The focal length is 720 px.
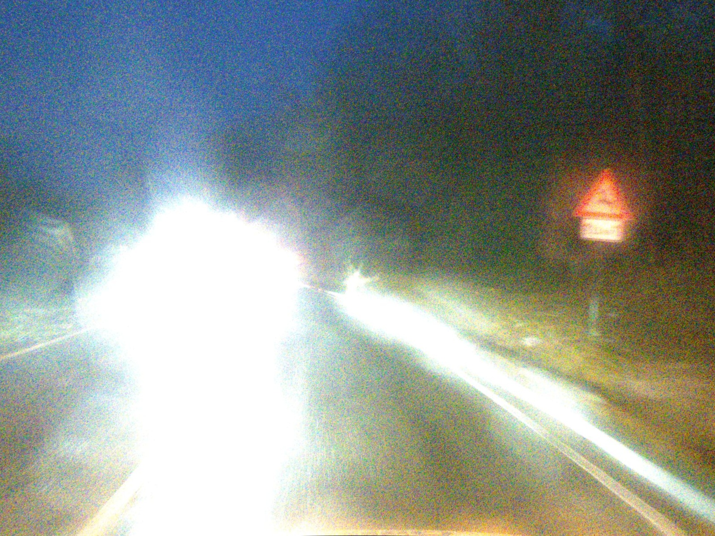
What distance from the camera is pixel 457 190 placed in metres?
32.2

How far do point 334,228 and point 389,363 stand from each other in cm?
5054

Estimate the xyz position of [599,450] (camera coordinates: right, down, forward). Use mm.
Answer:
(2147, 1543, 6406)

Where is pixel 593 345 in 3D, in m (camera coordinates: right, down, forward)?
(4.20, 1.31, 12.81)

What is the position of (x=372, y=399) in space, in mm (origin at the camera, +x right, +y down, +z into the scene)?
(172, 1481, 8527)

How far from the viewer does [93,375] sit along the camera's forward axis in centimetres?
995

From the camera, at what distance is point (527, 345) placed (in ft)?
44.9

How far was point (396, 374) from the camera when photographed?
1054cm

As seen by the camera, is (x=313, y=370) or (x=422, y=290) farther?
(x=422, y=290)

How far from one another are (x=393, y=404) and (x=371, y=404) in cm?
25

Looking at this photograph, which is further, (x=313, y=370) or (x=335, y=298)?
(x=335, y=298)

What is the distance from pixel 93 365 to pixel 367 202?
38.9 meters

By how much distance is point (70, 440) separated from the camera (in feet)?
21.3

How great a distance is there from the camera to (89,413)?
25.2ft

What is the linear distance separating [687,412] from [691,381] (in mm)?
2561

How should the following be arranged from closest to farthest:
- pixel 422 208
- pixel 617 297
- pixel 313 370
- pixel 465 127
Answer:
pixel 313 370 → pixel 617 297 → pixel 465 127 → pixel 422 208

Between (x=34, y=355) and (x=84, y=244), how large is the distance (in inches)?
2817

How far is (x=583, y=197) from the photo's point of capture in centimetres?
1120

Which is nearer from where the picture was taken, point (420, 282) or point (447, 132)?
point (420, 282)

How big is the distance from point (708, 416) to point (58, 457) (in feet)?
21.2

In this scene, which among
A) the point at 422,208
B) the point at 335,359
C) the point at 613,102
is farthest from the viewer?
the point at 422,208

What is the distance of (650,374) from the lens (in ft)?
34.6

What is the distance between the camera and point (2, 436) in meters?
6.68
